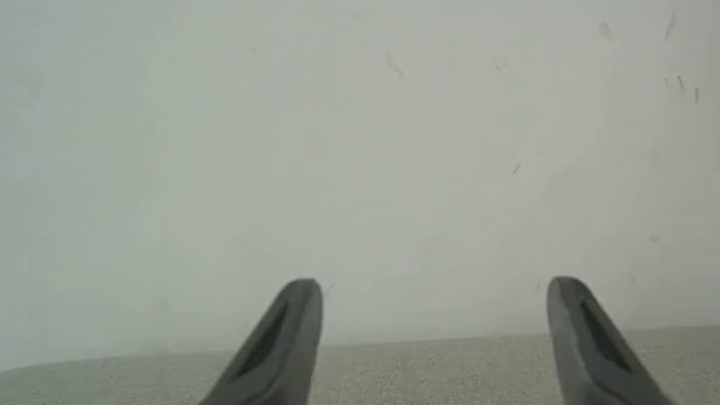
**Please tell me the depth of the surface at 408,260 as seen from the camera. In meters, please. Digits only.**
0.624

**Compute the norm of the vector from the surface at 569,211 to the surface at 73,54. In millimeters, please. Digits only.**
508

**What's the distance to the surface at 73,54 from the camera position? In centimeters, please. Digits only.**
59.7

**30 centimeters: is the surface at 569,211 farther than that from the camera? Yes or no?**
Yes.

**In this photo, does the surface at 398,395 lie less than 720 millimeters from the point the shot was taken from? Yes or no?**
Yes.

